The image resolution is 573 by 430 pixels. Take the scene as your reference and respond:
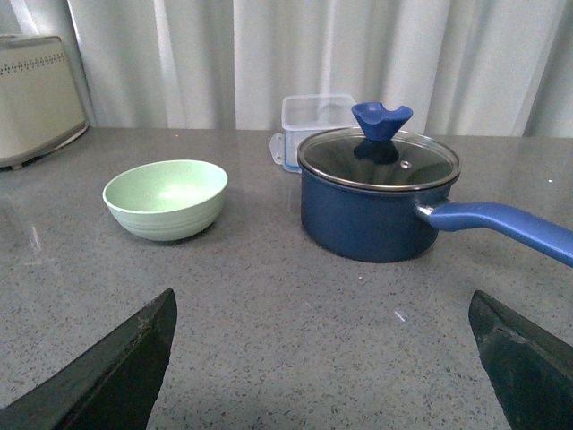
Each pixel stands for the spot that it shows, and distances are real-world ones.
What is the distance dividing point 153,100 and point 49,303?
0.553 metres

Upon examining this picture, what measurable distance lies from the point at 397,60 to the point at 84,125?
2.124ft

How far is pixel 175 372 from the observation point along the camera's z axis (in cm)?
25.9

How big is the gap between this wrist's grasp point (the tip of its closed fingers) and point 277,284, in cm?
24.5

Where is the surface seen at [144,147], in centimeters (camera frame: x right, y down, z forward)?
(-27.0, -13.7, 67.5)

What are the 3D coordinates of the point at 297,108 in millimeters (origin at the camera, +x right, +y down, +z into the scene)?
(22, -227, 731)

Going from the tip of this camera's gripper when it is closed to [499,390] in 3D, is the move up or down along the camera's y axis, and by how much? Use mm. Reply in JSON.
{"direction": "down", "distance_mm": 20}

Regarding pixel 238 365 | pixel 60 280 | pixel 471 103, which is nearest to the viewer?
pixel 238 365

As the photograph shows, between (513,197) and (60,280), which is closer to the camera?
(60,280)

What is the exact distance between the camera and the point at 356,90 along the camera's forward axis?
71.7 cm

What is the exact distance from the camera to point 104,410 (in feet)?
0.221

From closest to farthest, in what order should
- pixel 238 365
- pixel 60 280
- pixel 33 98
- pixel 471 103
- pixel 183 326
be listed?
pixel 238 365, pixel 183 326, pixel 60 280, pixel 33 98, pixel 471 103

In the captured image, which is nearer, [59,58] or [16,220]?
[16,220]

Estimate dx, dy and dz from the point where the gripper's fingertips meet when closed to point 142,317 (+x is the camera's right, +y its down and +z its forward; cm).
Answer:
(-4.2, 0.1, -1.6)

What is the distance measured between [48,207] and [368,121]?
0.425 metres

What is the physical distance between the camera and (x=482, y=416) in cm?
23.0

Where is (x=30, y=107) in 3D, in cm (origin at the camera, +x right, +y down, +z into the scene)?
(-42.4, -18.6, 58.5)

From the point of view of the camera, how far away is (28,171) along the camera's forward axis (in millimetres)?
576

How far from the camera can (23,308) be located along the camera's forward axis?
31.3cm

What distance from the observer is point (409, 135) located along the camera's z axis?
0.420 m

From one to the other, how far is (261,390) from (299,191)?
1.029 feet

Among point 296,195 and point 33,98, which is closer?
point 296,195

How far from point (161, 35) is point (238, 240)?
1.612ft

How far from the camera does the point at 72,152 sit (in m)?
0.655

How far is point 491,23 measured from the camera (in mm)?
644

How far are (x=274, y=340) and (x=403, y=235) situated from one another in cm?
16.2

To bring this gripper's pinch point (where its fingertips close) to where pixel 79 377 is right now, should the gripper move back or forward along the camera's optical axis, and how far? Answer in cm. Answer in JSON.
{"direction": "back", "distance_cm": 3.4}
